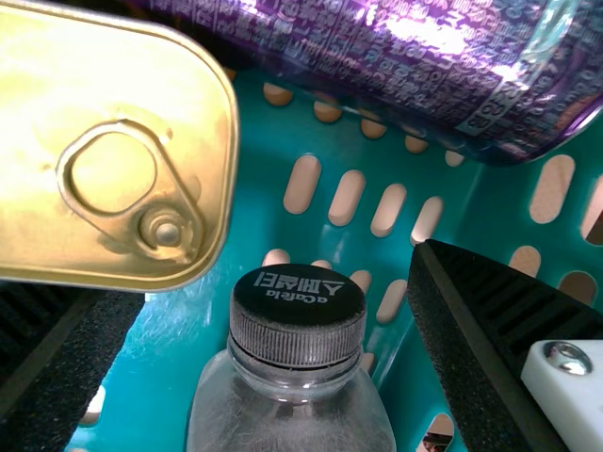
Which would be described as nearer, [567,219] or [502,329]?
[502,329]

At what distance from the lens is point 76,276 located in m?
0.083

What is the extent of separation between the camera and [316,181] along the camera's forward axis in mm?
136

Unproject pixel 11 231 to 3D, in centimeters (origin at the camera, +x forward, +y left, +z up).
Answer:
(7.8, 6.2, -0.2)

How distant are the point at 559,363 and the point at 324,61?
7.2cm

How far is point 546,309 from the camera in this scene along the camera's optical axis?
0.261 feet

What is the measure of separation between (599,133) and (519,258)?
4.4 cm

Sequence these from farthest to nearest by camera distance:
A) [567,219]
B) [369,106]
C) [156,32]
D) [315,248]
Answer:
[315,248]
[567,219]
[369,106]
[156,32]

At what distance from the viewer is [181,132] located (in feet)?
0.252

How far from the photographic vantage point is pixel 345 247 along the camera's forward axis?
14.6cm

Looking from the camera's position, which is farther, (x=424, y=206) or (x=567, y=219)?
(x=424, y=206)

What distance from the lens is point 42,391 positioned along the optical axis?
6.8 cm

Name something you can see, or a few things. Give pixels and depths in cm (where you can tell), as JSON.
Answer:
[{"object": "glossy purple pack", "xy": [397, 56], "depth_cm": 7.6}, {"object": "clear coffee bottle", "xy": [293, 401]}, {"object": "smooth gold ring-pull tin", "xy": [57, 56]}]

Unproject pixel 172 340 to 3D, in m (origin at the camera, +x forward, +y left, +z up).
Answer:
(0.147, 0.052, -0.048)

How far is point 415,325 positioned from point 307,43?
0.414 ft

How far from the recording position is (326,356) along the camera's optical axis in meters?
0.098

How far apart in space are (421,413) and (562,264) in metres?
0.078

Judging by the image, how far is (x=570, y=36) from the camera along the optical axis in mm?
75
